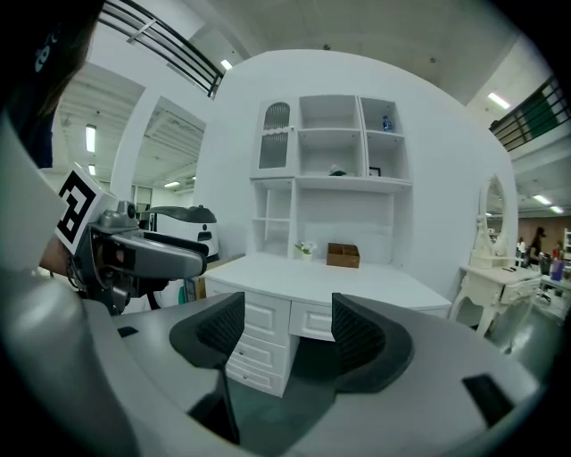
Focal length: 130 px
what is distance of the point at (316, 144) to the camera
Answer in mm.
The distance from the camera to the point at (316, 144) is 873mm.
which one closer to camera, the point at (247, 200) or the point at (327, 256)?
Measured from the camera, the closer of the point at (247, 200) and the point at (327, 256) is the point at (327, 256).
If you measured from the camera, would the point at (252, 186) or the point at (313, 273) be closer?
Checking the point at (252, 186) against the point at (313, 273), the one with less depth is the point at (313, 273).
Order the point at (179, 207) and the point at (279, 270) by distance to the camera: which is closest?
Out of the point at (179, 207) and the point at (279, 270), closest to the camera is the point at (279, 270).
